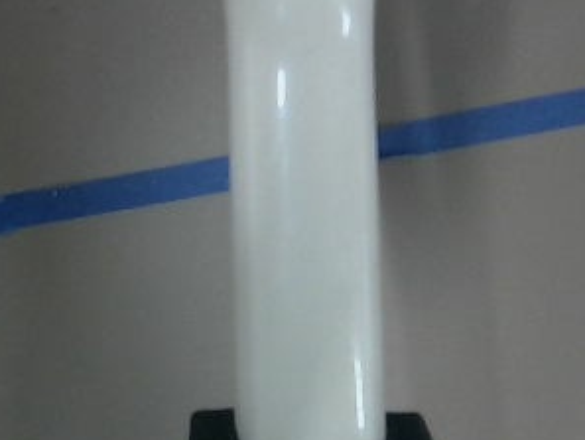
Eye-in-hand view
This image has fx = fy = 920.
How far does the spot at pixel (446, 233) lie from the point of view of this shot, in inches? 10.0 inches
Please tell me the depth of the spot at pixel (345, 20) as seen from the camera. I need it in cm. 13.8 centimeters
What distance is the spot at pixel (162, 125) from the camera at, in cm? 23.4 centimeters
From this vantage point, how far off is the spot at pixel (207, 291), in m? 0.254 meters
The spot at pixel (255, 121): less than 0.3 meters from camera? yes
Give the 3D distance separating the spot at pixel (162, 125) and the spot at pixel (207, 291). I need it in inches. 1.9 inches
